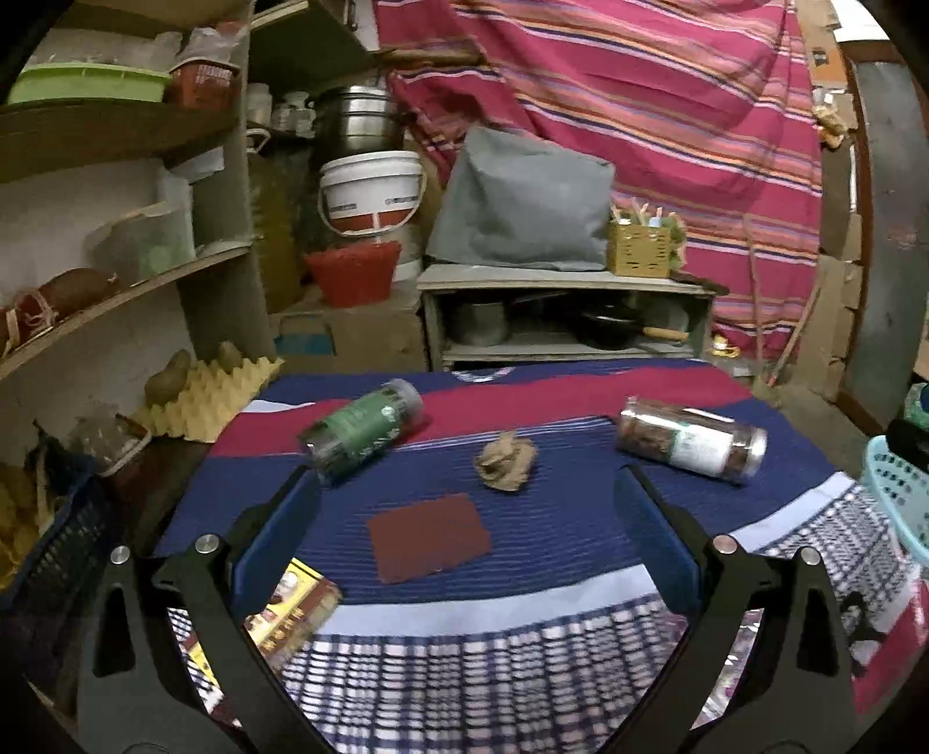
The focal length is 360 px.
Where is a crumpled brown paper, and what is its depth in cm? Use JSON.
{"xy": [506, 461], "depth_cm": 29.0}
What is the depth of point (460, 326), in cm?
93.8
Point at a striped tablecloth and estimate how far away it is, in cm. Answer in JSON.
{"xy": [523, 604], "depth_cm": 20.0}
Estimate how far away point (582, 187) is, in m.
0.749
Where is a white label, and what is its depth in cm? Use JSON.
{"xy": [691, 444], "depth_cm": 27.3}
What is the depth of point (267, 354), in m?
0.720
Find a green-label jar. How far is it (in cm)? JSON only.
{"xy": [363, 427], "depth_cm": 32.7}
